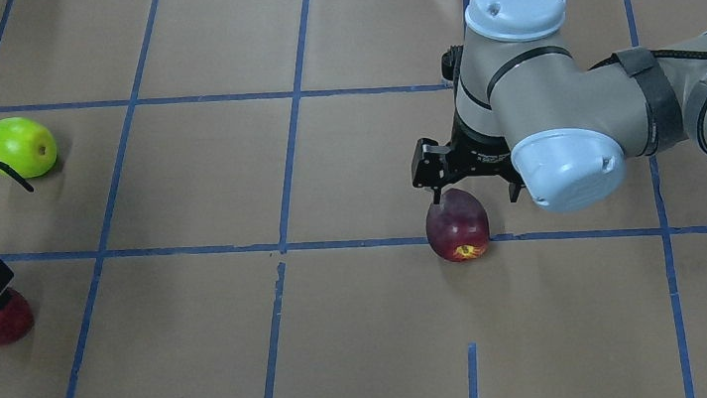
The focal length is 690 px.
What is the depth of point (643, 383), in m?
0.80
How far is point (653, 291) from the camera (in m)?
0.84
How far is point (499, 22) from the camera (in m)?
0.53
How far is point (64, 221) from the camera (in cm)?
93.0
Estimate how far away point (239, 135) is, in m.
0.97
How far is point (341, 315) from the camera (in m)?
0.85
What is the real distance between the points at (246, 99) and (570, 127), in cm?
63.7
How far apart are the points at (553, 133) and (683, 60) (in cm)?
11.6
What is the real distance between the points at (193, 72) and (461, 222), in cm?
50.2
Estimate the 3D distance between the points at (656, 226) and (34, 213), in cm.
83.0
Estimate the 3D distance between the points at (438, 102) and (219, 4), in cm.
40.0
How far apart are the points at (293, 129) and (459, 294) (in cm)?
34.1
